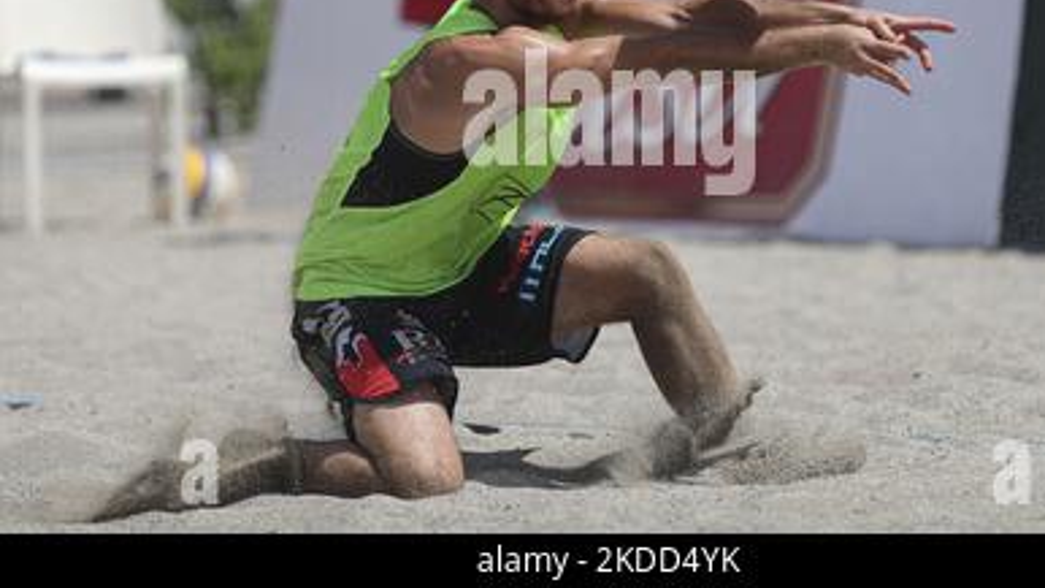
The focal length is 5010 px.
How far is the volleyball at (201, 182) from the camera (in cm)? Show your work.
Opposite edges: (151, 182), (242, 182)
Physical size ≈ 35.5 cm
Size in pixels = 242 - 151 = 91 px
Depth = focal length * physical size / size in pixels = 5010 * 35.5 / 91 = 1954.5 cm
